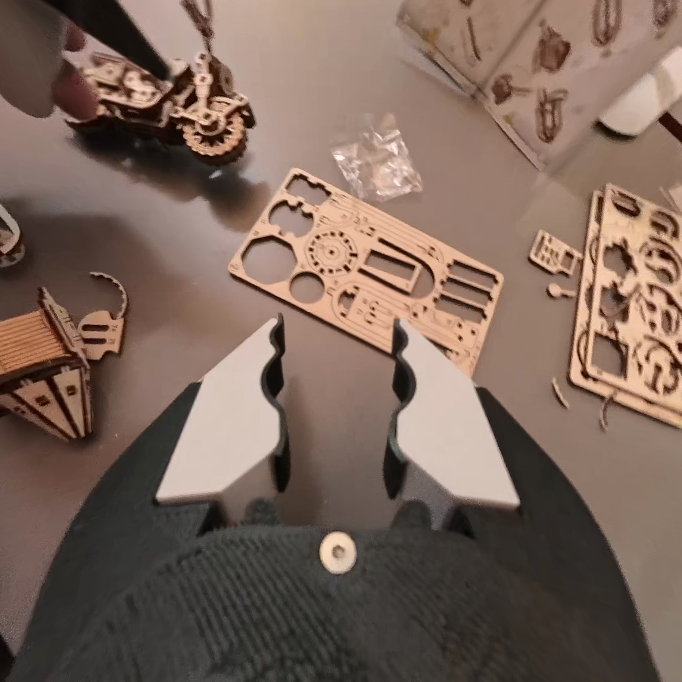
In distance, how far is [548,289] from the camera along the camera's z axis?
0.218 metres

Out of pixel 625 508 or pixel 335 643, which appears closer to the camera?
pixel 335 643

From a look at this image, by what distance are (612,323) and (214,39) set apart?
1.191ft

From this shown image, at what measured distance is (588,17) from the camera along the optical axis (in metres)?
0.201

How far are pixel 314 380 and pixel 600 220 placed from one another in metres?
0.259

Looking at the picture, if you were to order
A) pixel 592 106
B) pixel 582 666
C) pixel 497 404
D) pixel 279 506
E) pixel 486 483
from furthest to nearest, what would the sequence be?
pixel 592 106 > pixel 279 506 > pixel 497 404 > pixel 486 483 > pixel 582 666

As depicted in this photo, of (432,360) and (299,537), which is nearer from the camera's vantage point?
(299,537)

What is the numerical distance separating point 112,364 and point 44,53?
0.129 m

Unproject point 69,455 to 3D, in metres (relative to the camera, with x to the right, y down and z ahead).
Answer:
(-0.135, 0.057, 0.148)

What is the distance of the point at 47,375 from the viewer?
130 millimetres

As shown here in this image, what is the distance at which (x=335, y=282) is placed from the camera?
19.3 centimetres

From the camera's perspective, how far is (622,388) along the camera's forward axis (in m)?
0.201

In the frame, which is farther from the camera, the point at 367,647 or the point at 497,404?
the point at 497,404

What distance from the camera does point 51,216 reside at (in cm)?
17.7

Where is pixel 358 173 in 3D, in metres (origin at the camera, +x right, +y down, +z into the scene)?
(0.012, -0.120, 0.218)

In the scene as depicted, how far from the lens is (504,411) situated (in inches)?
3.25

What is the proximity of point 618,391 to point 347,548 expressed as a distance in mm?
239

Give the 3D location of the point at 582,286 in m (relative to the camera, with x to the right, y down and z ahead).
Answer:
(0.176, -0.040, 0.220)

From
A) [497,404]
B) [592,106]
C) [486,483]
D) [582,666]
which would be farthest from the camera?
[592,106]

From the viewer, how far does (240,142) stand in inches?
6.77

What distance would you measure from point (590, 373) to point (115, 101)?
0.327 m

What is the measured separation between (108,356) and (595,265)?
329 millimetres

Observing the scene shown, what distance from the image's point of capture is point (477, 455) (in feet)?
0.230
